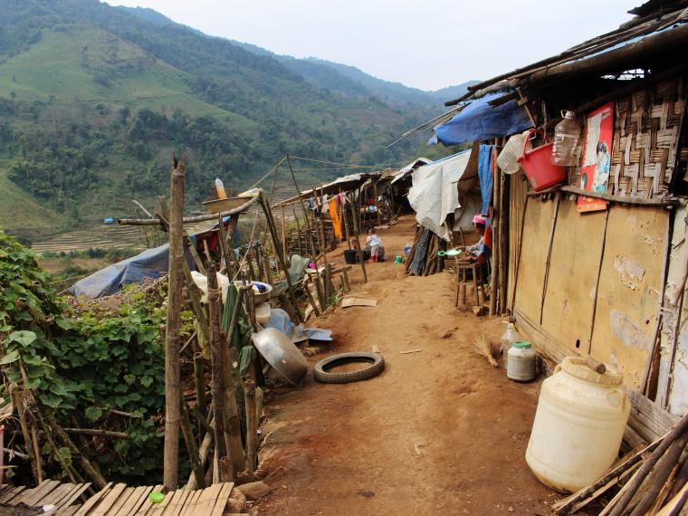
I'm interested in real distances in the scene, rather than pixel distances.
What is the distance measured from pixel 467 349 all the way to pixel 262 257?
16.5 ft

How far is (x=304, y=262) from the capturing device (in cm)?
1209

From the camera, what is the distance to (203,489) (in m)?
3.80

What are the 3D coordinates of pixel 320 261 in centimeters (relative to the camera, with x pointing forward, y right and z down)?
(1815, -91, 12)

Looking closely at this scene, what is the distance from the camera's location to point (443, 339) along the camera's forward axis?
7776 millimetres

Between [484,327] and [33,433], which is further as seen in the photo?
[484,327]

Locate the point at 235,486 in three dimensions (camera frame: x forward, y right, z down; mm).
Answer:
(4030, -907, 1914)

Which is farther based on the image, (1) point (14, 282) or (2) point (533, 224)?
(2) point (533, 224)

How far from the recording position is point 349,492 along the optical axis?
13.1ft

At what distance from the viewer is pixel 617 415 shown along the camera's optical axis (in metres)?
3.26

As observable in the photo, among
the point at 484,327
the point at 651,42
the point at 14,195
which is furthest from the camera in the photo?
the point at 14,195

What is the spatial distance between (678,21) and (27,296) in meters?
5.83

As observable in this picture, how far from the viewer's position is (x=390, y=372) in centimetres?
686

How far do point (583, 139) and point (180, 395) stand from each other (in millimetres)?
4404

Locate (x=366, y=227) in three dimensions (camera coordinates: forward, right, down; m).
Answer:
(24.32, 1.10, -1.52)

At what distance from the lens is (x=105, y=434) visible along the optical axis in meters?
5.10

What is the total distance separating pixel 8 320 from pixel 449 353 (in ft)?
17.8

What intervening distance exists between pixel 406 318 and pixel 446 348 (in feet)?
6.69

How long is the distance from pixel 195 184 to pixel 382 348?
3947 centimetres

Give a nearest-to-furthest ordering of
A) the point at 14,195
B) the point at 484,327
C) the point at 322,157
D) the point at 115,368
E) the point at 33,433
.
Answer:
the point at 33,433 → the point at 115,368 → the point at 484,327 → the point at 14,195 → the point at 322,157

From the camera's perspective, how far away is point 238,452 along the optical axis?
4.12 metres

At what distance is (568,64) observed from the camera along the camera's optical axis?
3854 millimetres

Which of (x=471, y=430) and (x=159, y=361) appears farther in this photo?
(x=159, y=361)
